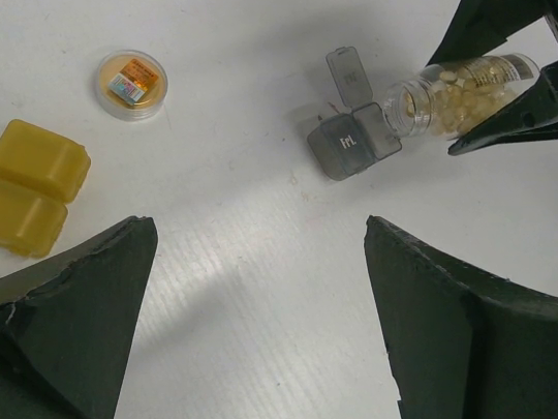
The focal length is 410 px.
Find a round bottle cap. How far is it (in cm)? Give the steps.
Position in the image: (130, 80)
Endpoints: (96, 85), (166, 85)
Size in the image = 166 - 96 = 70 px
Physical size: about 3.9 cm
Depth = focal length * physical size / size in the image = 410 * 3.9 / 70 = 22.8 cm
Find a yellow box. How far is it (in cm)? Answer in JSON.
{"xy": [2, 213], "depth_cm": 17.6}
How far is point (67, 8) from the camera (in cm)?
24.1
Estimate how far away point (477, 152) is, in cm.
33.6
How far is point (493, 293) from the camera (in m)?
0.08
